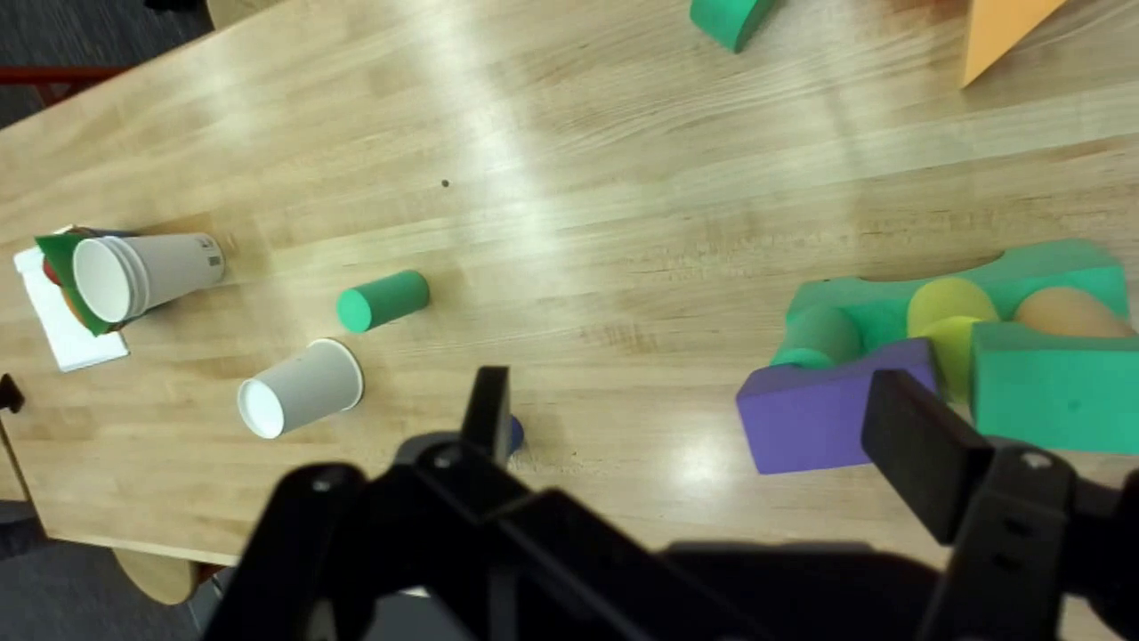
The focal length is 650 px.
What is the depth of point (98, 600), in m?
2.786
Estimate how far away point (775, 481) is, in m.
0.488
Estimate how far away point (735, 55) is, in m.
0.418
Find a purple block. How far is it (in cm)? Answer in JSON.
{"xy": [801, 403], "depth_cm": 26.7}
